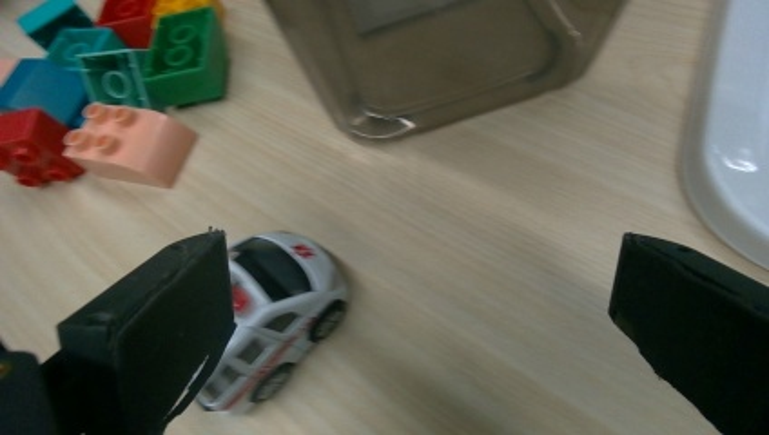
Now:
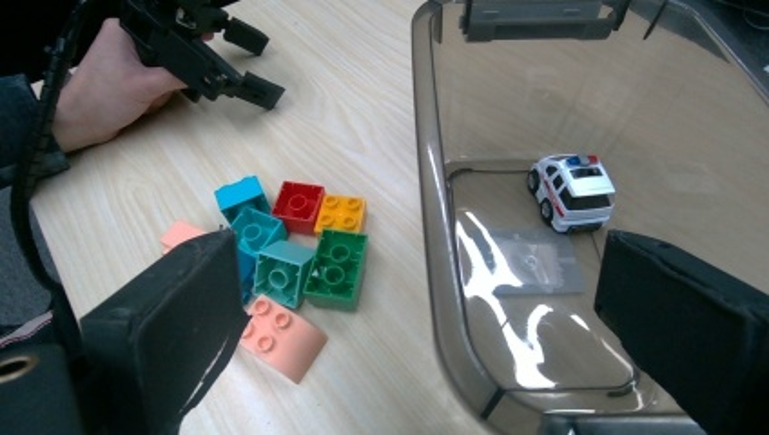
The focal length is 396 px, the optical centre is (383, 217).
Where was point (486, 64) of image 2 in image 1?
out of view
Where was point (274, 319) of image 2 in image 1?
[114, 120]
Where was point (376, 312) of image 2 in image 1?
[250, 93]
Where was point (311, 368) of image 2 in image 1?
[183, 169]
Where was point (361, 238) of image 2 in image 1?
[206, 10]
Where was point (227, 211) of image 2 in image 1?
[39, 36]
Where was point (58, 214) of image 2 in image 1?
out of view
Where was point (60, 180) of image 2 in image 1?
out of view
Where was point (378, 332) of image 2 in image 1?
[255, 110]
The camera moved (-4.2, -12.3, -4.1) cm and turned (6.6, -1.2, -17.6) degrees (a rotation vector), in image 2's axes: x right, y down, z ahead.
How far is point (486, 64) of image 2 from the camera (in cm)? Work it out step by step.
Match in image 1: out of view, so can't triangulate
Depth ≈ 26.2 cm
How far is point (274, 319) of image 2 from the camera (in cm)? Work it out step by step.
Match in image 1: (114, 120)
Lens distortion: small
Without the rotation = (114, 120) rotated by (-6.6, 1.2, 17.6) degrees = (167, 96)
Shift in y = 96 - 319 = -223 px
Pixels from centre = 96 - 217 = -121 px
Depth = (focal length × move down - pixels from centre × move ahead) / shift = (396 × (-12.3) - (-121) × (-4.1)) / (-223) = (-4870.8 - 496.1) / (-223) = -5366.9 / (-223) = 24.1 cm
